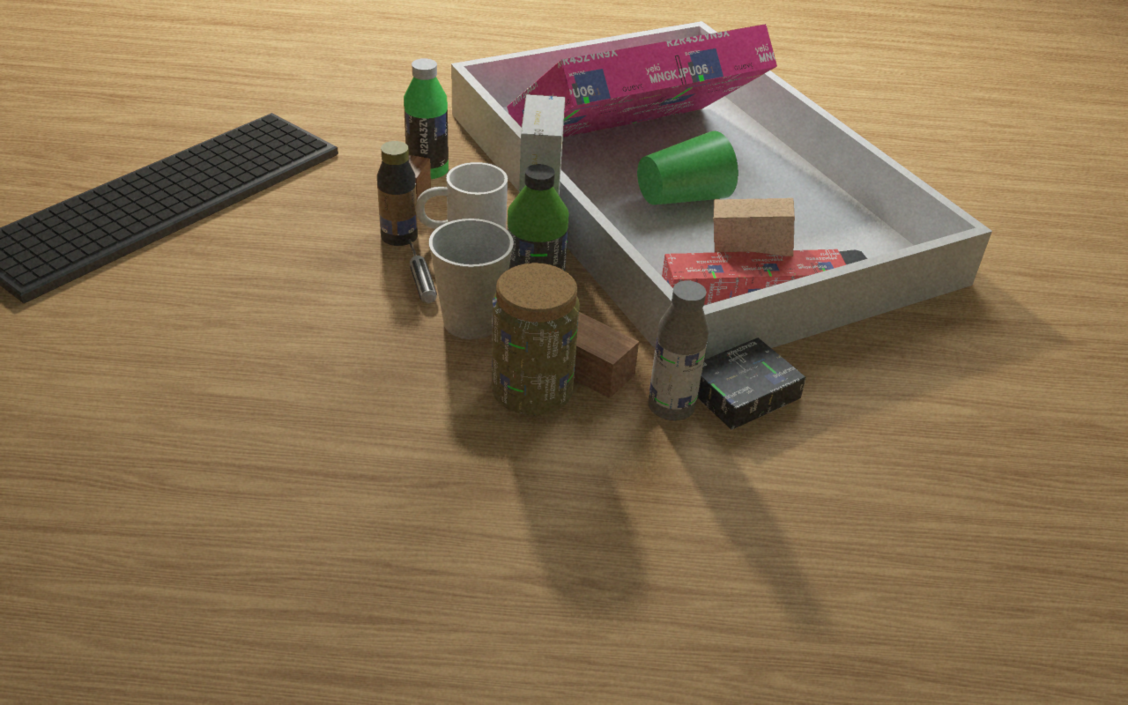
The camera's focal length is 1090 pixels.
Tell me the distance between the camera and the mug @ x=470, y=202. Measure in metres. Leave out the unit.
Answer:
1.21
Which is nearest the camera out of the bottle @ x=679, y=353 and the point at x=476, y=172?
Answer:
bottle @ x=679, y=353
Tell me how far into the scene the screwdriver @ x=422, y=278 sits, measured from the camera. Measure in metres. Leave out the unit.
Answer:
1.18
Is the cup @ x=469, y=281 less than 0.5 meters out from the lens? Reply YES or NO.
Answer:
NO
Is the point at x=55, y=241 less than 2.6 meters away from where the picture was taken? Reply YES or NO.
Answer:
YES
Roughly how far is the screwdriver @ x=422, y=278 from the mug @ x=470, y=202 in the actual scene (metres)? Leave out the unit.
Answer:
0.10
Is the point at x=206, y=207 in front of the point at x=60, y=59, as seen from the camera? Reply YES or NO.
Answer:
YES
Find the depth of the point at x=551, y=512. Measure in metres. Leave out the unit.
Answer:
0.96
